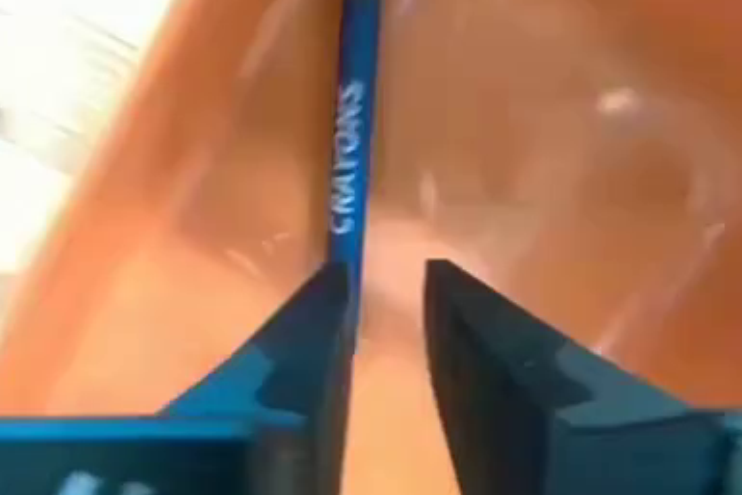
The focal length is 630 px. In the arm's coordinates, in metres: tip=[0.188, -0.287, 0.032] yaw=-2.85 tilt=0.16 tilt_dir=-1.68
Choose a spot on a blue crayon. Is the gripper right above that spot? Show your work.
Blue crayon: at (353, 120)
Going straight down, the gripper lands at: (370, 223)
Gap right in the image ≈ -0.005 m
Gap up in the image ≈ 0.025 m
Image right, in the arm's axes = (cos(yaw), sin(yaw)) = (cos(-2.85), sin(-2.85)) = (-0.958, -0.287)
Image up, in the arm's axes = (-sin(yaw), cos(yaw)) = (0.287, -0.958)
Move = gap right · image right + gap up · image up = -0.005 · (-0.958, -0.287) + 0.025 · (0.287, -0.958) = (0.012, -0.023) m
Goal = tip + move = (0.188, -0.287) + (0.012, -0.023) = (0.200, -0.310) m
Length of the move = √(0.012² + (-0.023)²) = 0.026 m
Lined up (within 0.02 m)? 0.026 ≥ 0.02, so no
